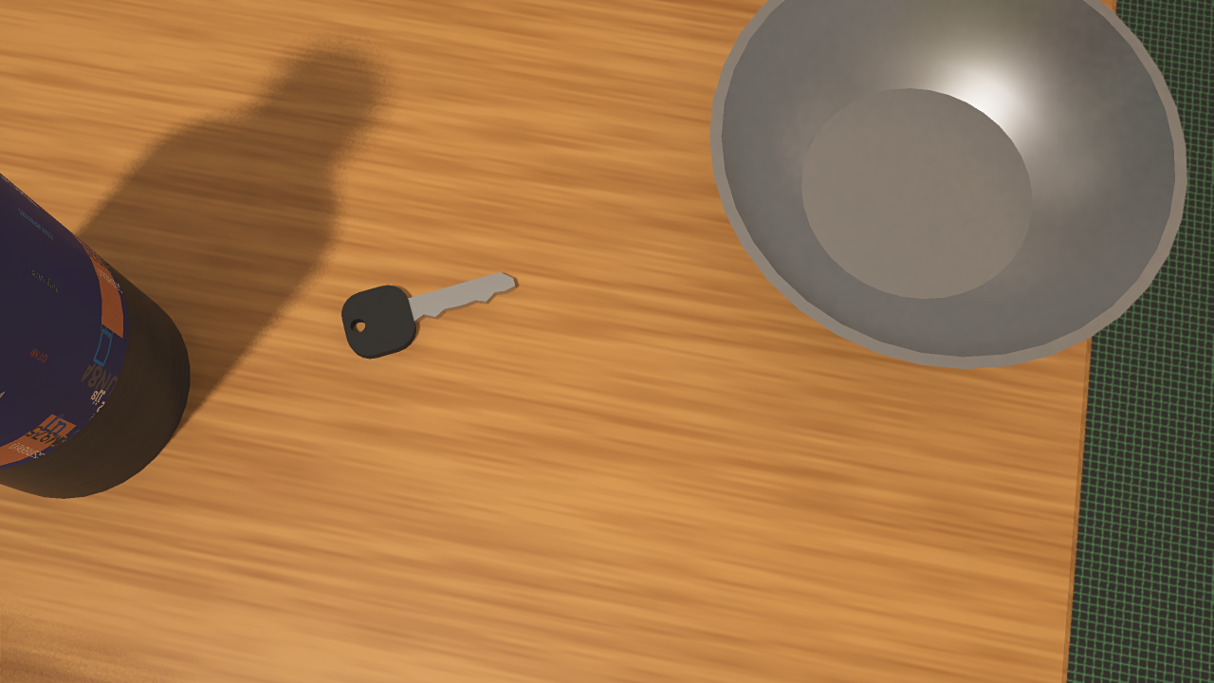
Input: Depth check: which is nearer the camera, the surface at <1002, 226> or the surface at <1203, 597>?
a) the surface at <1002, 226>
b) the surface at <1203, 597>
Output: a) the surface at <1002, 226>
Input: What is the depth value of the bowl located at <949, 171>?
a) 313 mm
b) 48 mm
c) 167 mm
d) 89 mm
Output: a) 313 mm
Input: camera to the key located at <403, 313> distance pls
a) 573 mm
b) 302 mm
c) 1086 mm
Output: b) 302 mm
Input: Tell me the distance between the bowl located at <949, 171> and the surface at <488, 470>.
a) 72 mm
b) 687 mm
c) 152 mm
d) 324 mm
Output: c) 152 mm
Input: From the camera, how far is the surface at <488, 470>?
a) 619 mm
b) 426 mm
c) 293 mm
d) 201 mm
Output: c) 293 mm
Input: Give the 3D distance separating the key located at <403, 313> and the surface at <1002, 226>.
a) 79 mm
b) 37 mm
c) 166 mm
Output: c) 166 mm
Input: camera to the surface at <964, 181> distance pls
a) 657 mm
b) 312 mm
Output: b) 312 mm
